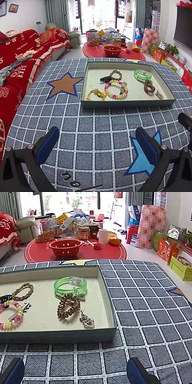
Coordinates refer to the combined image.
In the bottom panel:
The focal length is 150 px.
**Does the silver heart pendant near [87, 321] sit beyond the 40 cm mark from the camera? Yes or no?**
no

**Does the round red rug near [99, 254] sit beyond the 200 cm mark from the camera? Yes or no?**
no

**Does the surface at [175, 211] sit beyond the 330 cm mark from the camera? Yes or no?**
no

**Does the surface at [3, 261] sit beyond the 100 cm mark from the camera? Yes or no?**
yes

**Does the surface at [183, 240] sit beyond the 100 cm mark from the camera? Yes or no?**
yes

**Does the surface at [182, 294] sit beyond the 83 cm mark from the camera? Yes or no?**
no

